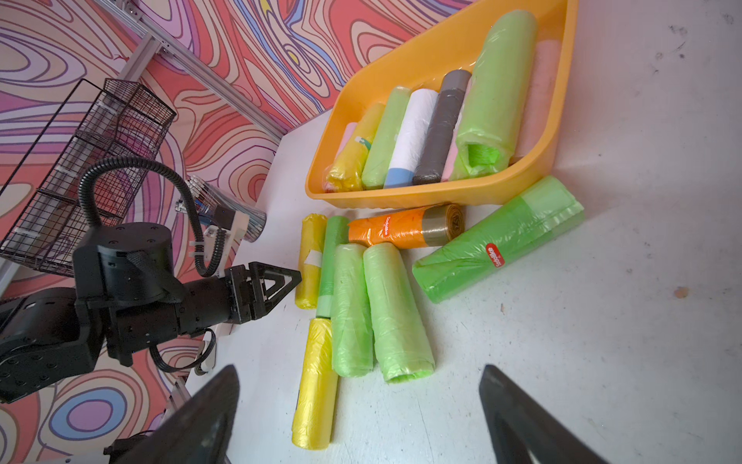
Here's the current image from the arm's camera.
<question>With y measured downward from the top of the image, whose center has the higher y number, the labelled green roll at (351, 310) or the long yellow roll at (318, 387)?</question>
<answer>the long yellow roll</answer>
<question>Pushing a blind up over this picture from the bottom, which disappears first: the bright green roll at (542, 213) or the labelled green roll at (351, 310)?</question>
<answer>the labelled green roll</answer>
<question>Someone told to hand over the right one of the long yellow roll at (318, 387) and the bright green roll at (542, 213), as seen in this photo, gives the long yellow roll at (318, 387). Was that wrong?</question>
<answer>yes</answer>
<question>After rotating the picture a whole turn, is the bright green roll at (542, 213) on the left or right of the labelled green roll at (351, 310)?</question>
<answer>right</answer>
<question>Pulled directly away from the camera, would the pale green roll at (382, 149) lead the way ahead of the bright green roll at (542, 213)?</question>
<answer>yes</answer>
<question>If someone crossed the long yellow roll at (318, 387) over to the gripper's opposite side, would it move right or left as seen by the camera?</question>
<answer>right</answer>
